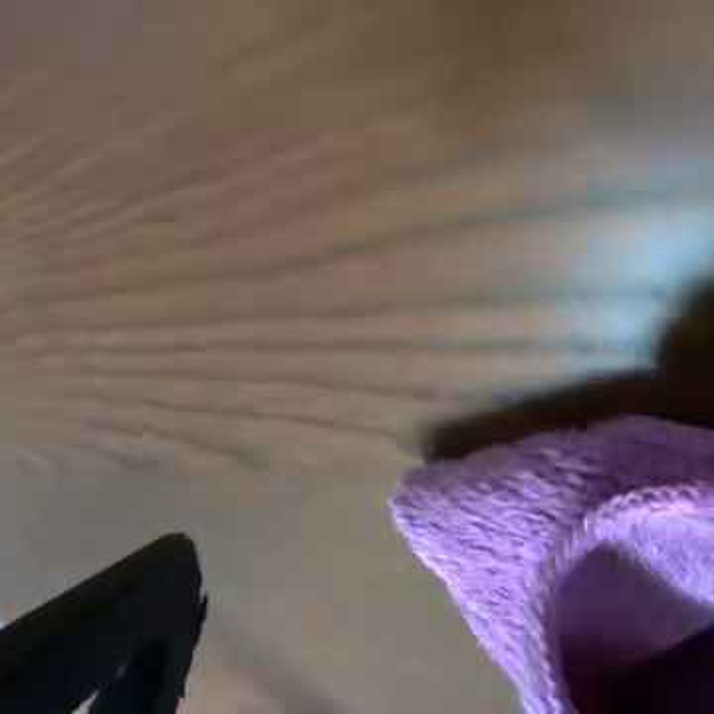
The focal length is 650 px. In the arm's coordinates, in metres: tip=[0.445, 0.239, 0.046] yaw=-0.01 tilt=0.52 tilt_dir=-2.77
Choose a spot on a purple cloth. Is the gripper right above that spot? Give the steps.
Purple cloth: pixel (643, 496)
Going straight down, the gripper lands at: (579, 384)
Gap right in the image ≈ 0.020 m
Gap up in the image ≈ 0.003 m
Image right, in the arm's axes = (cos(yaw), sin(yaw)) = (cos(-0.01), sin(-0.01)) = (1.000, -0.010)
Image up, in the arm's axes = (-sin(yaw), cos(yaw)) = (0.010, 1.000)
Move = gap right · image right + gap up · image up = 0.020 · (1.000, -0.010) + 0.003 · (0.010, 1.000) = (0.020, 0.003) m
Goal = tip + move = (0.445, 0.239) + (0.020, 0.003) = (0.465, 0.242) m
Length of the move = √(0.020² + 0.003²) = 0.02022 m
Lined up (within 0.02 m)? 0.02022 ≥ 0.02, so no
